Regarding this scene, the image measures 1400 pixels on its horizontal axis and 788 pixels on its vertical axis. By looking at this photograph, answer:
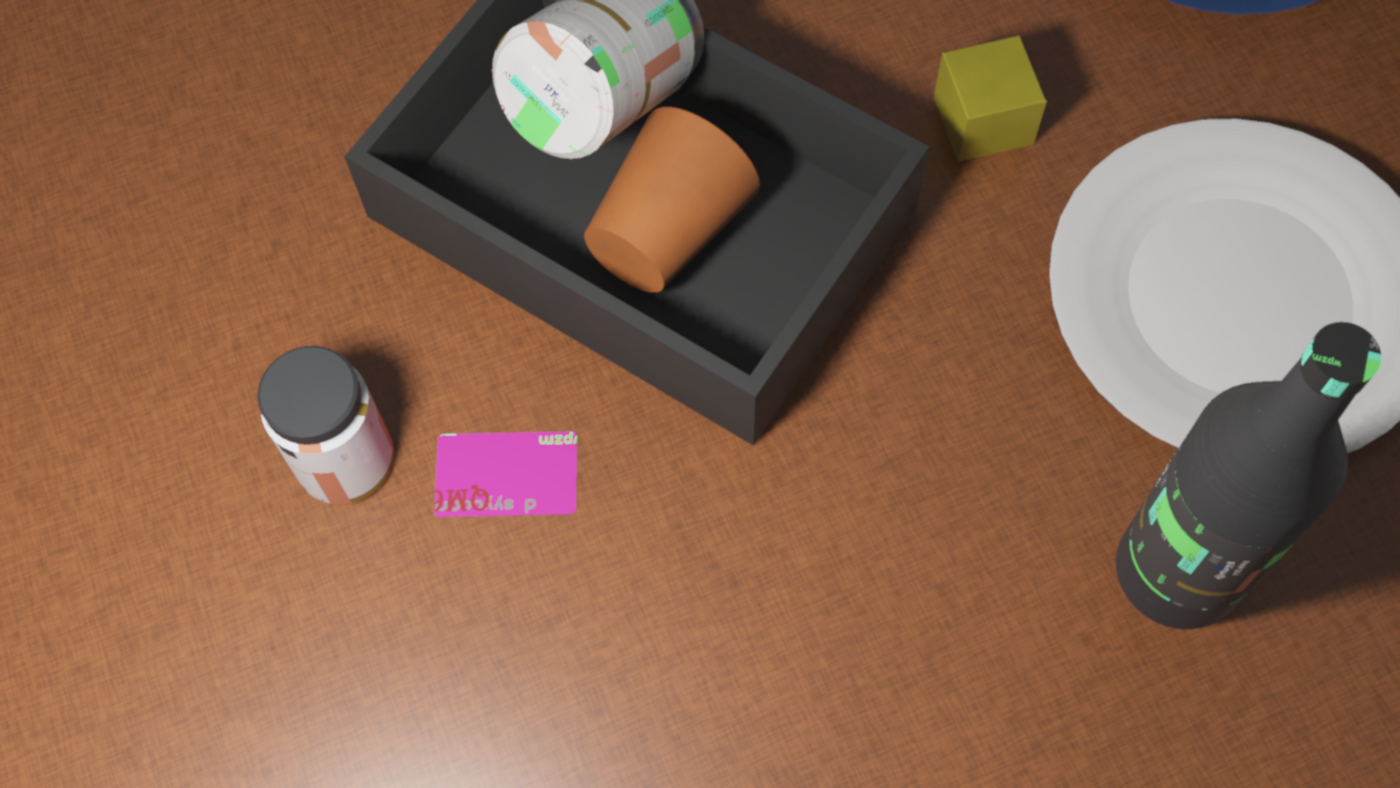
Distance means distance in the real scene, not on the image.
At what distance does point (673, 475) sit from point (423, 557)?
0.521 ft

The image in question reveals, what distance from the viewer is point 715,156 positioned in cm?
104.9

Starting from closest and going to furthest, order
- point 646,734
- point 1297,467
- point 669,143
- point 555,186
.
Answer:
point 1297,467 < point 646,734 < point 669,143 < point 555,186

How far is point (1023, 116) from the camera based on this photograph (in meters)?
1.10

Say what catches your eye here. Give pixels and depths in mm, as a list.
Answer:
- cup (669, 199): 1041 mm
- card (506, 474): 1052 mm

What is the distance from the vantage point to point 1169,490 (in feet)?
2.95

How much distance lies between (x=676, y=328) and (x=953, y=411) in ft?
0.59

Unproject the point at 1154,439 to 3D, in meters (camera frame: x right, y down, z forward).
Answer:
(0.280, 0.028, 1.057)

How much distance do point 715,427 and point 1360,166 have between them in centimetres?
45.3

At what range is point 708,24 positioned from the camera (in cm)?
118.6

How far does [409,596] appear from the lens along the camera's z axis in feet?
3.35

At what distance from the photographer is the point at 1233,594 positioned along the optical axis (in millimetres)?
948

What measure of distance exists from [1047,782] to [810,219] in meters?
0.39

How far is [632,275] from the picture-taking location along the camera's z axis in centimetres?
107.3

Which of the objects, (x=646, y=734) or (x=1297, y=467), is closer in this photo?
(x=1297, y=467)

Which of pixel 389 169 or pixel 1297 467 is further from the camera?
pixel 389 169

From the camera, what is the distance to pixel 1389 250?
109.3cm

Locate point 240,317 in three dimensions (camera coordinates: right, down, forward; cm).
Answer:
(-29.4, -4.9, 110.0)
